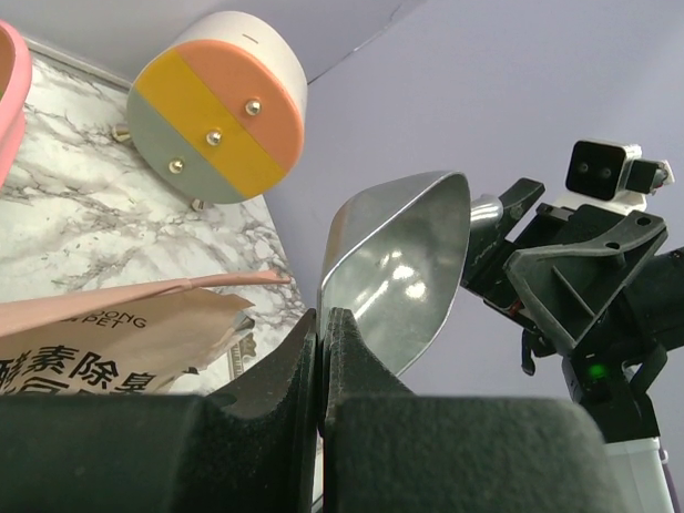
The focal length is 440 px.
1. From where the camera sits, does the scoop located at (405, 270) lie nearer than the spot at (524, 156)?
Yes.
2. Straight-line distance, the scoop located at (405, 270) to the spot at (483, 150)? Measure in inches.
25.2 in.
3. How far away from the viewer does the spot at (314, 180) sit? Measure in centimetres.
93.4 cm.
